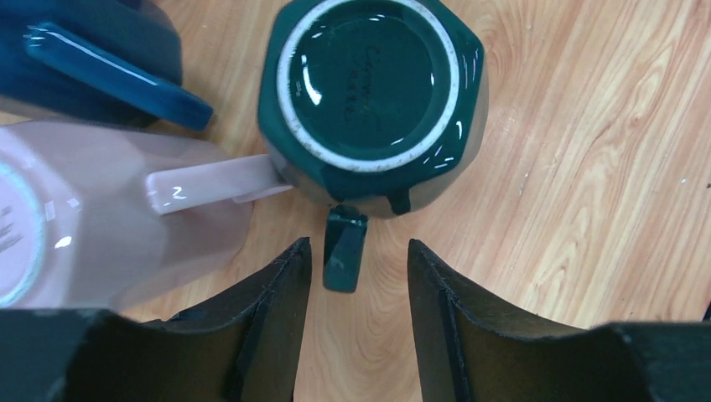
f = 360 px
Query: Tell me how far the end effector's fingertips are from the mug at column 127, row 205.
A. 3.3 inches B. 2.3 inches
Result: A
